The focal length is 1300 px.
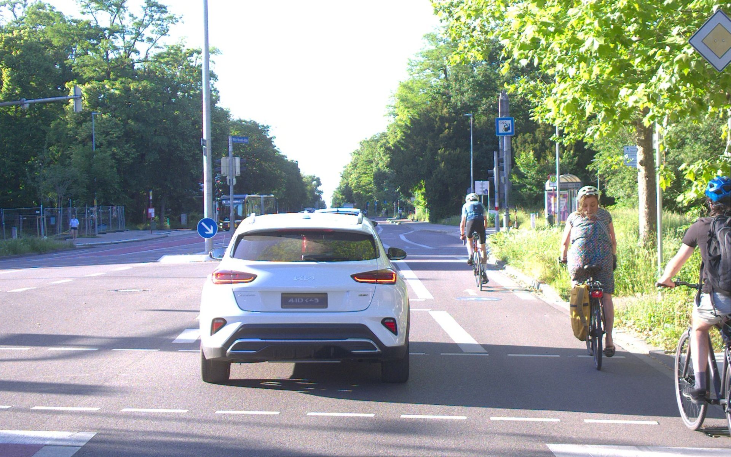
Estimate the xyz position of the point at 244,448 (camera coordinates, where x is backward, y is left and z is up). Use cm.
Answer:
(-854, 77, -146)

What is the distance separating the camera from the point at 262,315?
1039 cm

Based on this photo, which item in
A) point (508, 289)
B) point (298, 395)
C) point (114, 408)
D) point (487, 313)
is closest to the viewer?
point (114, 408)

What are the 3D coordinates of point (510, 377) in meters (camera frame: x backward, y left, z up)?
(-12.00, -1.36, -1.41)

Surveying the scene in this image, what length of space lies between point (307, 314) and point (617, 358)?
3.93 meters

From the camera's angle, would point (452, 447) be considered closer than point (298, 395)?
Yes

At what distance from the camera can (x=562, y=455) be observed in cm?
838

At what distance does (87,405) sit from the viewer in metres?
10.3

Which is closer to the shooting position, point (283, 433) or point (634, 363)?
point (283, 433)

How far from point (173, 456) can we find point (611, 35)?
7.03m

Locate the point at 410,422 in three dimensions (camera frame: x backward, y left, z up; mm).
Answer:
(-9571, -345, -1447)

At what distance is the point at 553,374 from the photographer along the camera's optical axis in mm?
12314

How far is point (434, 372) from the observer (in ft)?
40.7

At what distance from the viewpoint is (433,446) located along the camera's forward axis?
340 inches

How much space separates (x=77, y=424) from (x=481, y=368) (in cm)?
455

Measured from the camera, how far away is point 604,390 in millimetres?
11464

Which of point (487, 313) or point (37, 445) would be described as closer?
point (37, 445)

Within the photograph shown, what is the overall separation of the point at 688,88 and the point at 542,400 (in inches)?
156

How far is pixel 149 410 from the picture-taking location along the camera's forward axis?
1007 cm

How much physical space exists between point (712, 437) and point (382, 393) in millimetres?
3080

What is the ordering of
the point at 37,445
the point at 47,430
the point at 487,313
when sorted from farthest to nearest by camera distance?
the point at 487,313 > the point at 47,430 > the point at 37,445

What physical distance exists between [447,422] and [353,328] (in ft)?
4.20

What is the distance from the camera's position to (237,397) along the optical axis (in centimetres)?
1081
